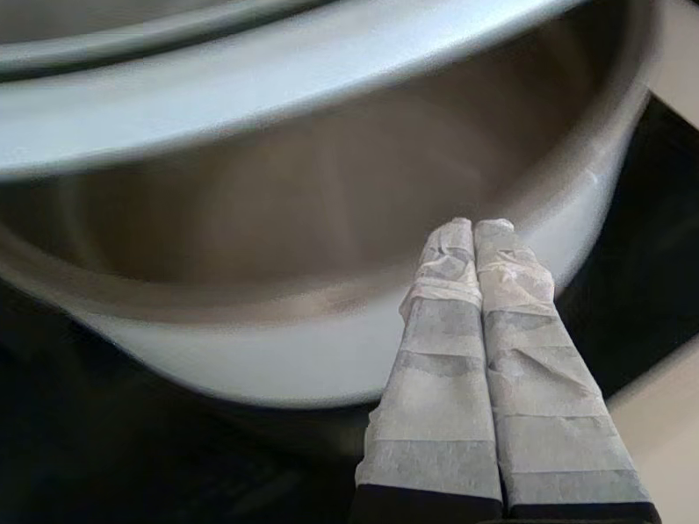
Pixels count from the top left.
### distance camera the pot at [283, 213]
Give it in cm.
about 33.2 centimeters

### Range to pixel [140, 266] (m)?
about 0.318 meters

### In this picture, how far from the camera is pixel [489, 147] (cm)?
about 32.3 centimeters

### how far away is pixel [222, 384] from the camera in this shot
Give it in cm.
about 25.7 centimeters

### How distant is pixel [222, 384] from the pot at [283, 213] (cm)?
about 11.1 centimeters

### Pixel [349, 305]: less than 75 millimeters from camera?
nope

